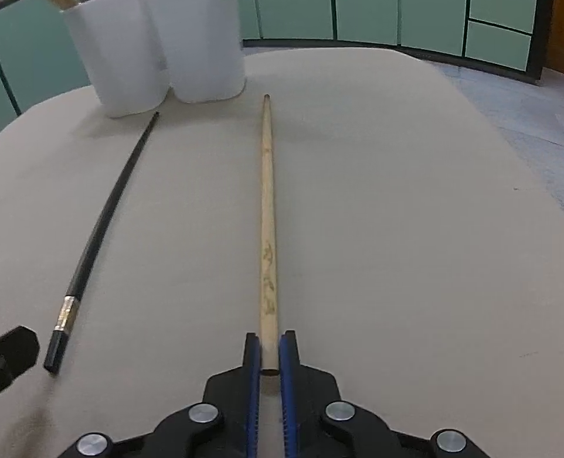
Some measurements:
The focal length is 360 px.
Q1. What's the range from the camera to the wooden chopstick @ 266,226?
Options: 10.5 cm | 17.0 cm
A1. 17.0 cm

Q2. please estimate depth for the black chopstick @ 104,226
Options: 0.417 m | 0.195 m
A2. 0.195 m

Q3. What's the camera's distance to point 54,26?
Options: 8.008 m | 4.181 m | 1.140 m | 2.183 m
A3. 1.140 m

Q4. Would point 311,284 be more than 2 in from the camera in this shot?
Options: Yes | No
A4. Yes

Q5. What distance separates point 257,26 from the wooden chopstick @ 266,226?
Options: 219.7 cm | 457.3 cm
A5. 219.7 cm

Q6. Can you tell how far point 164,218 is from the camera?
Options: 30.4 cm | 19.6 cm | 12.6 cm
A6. 19.6 cm

